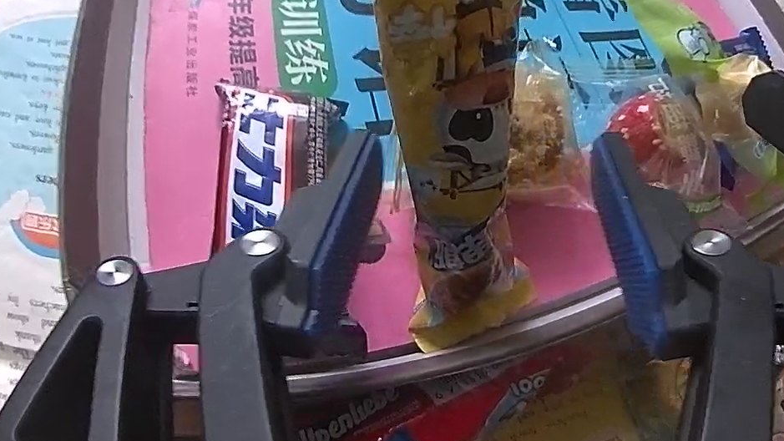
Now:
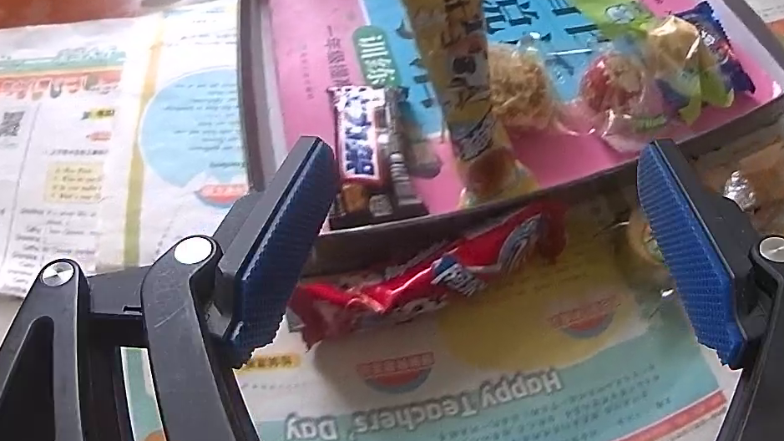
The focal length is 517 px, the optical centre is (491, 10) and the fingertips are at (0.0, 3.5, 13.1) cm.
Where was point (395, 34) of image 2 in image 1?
[337, 2]
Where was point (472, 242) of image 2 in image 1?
[441, 409]
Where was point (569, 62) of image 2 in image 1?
[587, 89]
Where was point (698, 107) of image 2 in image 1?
[766, 193]
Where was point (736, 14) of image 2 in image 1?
out of view
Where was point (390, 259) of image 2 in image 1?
[297, 413]
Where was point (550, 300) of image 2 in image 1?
out of view
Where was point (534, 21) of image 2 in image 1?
[540, 14]
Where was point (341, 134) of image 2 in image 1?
[230, 176]
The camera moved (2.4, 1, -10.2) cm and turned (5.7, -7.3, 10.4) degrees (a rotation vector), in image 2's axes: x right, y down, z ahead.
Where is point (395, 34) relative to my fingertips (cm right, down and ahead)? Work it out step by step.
Match in image 1: (337, 2)
Lens distortion: small
Without the rotation = (337, 2) rotated by (-5.7, 7.3, -10.4) degrees = (411, 74)
Parallax in y = 74 − 34 = 40 px
Pixels from centre = 74 − 10 = 64 px
Depth = (focal length × move down − pixels from centre × move ahead) / parallax = (517 × 1 − 64 × (-10.2)) / 40 = (517 − (-652.8)) / 40 = 1169.8 / 40 = 29.2 cm
Right of the camera = (x − centre x) × depth / focal length = (395 − 491) × 29.2 / 517 = -5.4 cm
Down from the camera = (y − centre y) × depth / focal length = (34 − 10) × 29.2 / 517 = 1.4 cm
From the fingertips = (right, down, depth) − fingertips = (-5.4, 1.4, 29.2) − (0.0, 3.5, 13.1) = (-5.4, -2.1, 16.1) cm
Between the fingers? no
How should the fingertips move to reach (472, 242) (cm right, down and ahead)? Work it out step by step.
Match in image 1: (441, 409)
Lens distortion: too large to triangulate
Estimated depth ≈ 18.4 cm
Right of the camera ≈ -0.7 cm
Down from the camera ≈ 8.9 cm
From the fingertips = (right, down, depth) − fingertips = (-0.7, 8.9, 18.4) − (0.0, 3.5, 13.1) = (-0.7, 5.4, 5.3) cm
Between the fingers? no
